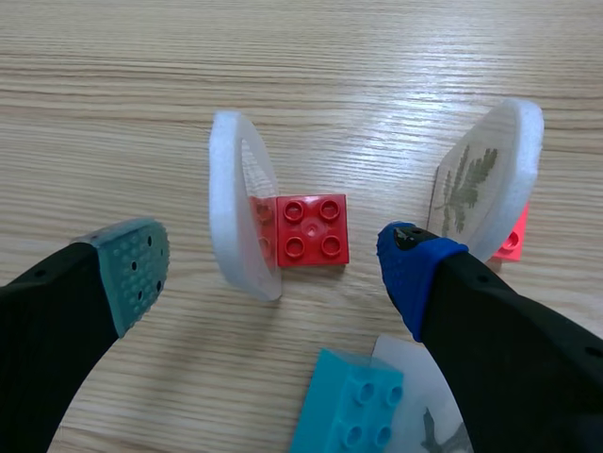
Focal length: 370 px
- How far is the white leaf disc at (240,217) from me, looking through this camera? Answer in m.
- 0.083 m
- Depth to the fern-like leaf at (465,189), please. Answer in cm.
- 12.9 cm
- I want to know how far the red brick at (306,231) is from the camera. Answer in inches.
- 6.6 in
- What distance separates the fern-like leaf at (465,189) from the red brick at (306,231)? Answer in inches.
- 2.7 in
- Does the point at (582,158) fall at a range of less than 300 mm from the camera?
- yes
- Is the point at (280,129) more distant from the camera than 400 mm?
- no
